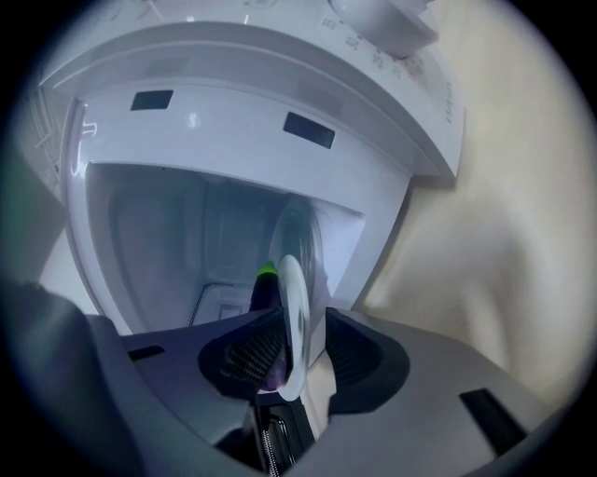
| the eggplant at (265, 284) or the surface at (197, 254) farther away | surface at (197, 254) |
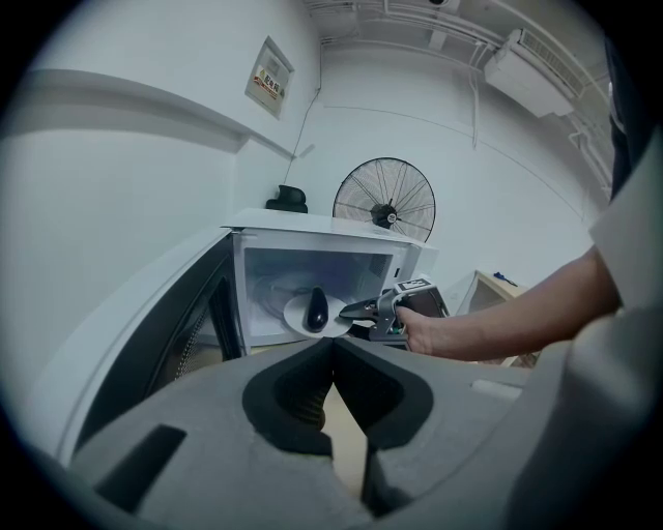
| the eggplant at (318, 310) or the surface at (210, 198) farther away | surface at (210, 198) |
